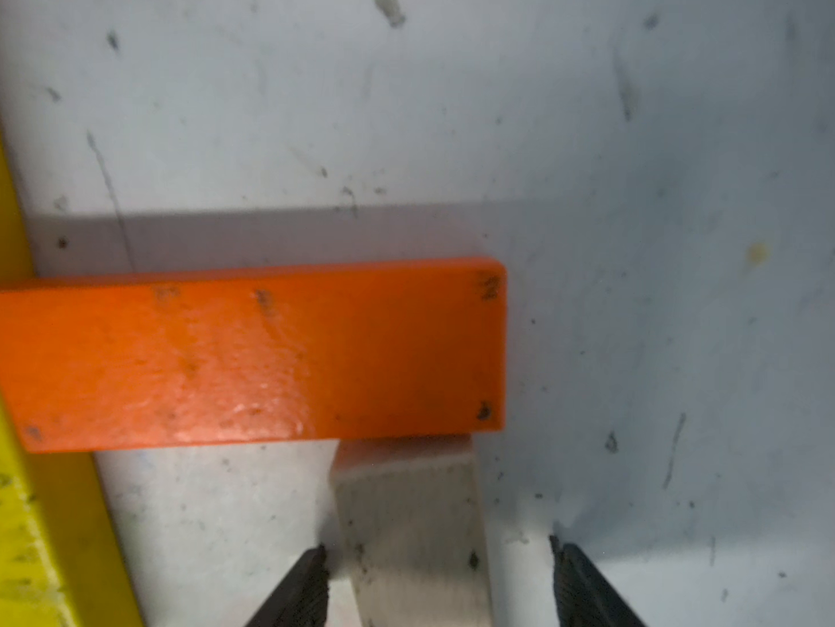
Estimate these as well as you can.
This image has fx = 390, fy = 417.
Question: L/R offset to the tan block near (x=412, y=524) from the tips? Reply in plain English.
Answer: Roughly 0.4 cm left.

Question: Quick one: in the hand's frame, is the tan block near (x=412, y=524) up or down from the tool line, and how far? Reply in plain English.
Answer: You need 2.3 cm up.

Question: What depth does the camera see the tan block near (x=412, y=524) at? Reply in plain English.
Answer: 7.8 cm, roughly.

